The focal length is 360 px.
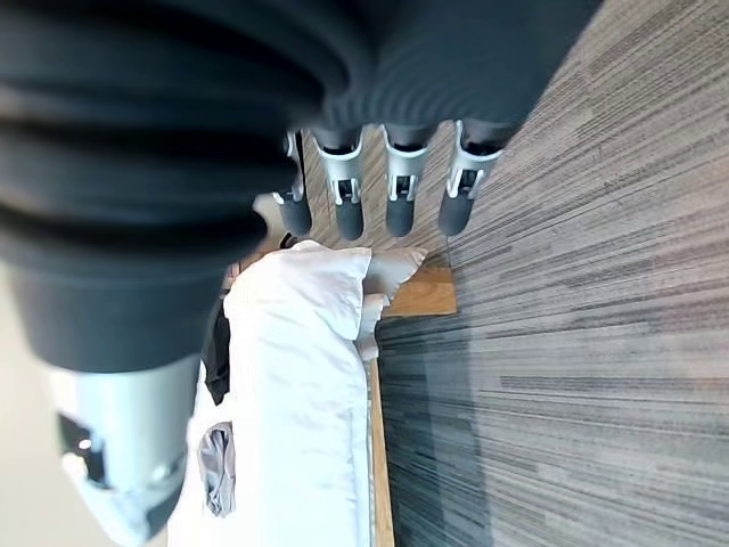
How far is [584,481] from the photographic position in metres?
0.71

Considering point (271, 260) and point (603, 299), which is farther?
point (271, 260)

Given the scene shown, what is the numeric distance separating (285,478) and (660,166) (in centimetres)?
88.5

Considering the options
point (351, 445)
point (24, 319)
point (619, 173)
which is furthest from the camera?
point (351, 445)

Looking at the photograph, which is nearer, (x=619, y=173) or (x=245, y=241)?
(x=245, y=241)

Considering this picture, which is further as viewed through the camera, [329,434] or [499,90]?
[329,434]

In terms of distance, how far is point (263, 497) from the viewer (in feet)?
2.37

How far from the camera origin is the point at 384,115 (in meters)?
0.08

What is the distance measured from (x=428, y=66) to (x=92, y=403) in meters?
0.10

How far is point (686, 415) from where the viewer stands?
56.7cm

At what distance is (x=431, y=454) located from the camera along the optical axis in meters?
1.14

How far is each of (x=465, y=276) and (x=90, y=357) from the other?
100.2 centimetres

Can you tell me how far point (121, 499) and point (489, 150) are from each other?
0.499 ft

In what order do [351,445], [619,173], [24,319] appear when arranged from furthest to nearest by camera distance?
[351,445], [619,173], [24,319]

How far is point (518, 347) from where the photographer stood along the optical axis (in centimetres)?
84.7

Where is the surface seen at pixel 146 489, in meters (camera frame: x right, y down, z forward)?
(-0.062, 0.062, 0.112)

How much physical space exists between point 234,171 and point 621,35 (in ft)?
2.92

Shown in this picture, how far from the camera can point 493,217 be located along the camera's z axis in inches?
35.86

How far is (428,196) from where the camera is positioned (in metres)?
1.15

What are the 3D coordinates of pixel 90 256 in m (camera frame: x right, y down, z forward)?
(-0.043, -0.006, 0.060)

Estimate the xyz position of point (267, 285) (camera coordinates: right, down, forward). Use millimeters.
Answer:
(-177, -14, 794)

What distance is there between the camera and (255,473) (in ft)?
2.38

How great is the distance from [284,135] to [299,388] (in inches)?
29.13
